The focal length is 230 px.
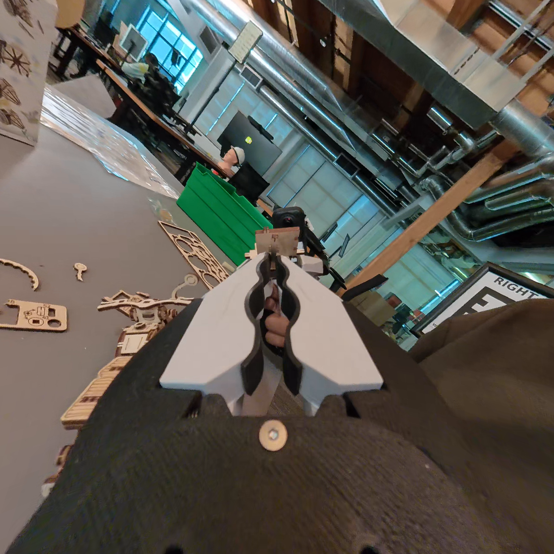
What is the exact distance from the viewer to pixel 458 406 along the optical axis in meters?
0.223

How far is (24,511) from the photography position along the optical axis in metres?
0.096

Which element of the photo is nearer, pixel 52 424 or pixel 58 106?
pixel 52 424

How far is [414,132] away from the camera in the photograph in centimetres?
378.4

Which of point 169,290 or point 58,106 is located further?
point 58,106

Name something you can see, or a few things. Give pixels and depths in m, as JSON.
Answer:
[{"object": "green bin", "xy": [222, 213], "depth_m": 0.500}]

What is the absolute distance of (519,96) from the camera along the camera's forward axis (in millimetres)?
2285

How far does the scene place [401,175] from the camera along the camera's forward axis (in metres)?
4.727

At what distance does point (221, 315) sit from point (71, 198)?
30.5 cm

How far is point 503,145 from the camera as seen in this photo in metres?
2.324

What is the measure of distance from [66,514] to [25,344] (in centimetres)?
14.6

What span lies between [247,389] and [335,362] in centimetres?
2.8

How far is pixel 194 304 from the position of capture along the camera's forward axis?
92mm

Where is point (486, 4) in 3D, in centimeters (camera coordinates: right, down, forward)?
(187.3, -243.4, 207.4)

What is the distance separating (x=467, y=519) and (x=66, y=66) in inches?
208.94

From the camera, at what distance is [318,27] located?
3.770 m

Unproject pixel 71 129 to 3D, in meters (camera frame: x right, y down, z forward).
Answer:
(-0.366, -0.264, 0.414)
